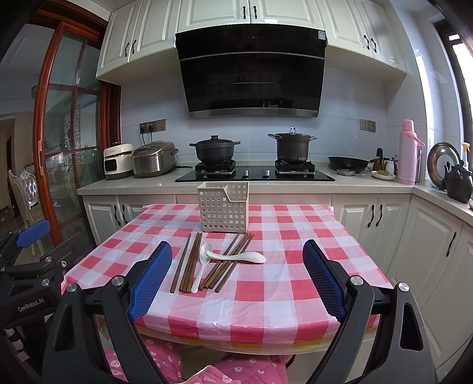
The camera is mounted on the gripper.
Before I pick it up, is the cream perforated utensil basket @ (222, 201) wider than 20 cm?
no
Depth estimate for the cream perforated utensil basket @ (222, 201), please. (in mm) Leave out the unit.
526
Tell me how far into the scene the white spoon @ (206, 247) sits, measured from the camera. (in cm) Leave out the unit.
44.5
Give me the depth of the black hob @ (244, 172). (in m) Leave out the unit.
0.874
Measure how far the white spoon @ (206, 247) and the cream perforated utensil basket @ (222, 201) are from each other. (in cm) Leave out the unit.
14.3
